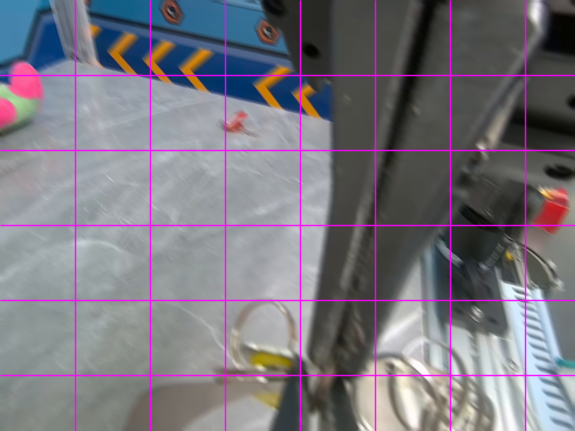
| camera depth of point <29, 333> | 34 cm |
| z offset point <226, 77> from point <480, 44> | 66 cm |
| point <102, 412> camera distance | 30 cm |
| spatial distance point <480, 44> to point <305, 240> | 37 cm |
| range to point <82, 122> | 57 cm |
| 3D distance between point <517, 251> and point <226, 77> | 59 cm |
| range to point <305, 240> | 44 cm |
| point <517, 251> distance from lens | 45 cm |
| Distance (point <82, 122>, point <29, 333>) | 34 cm |
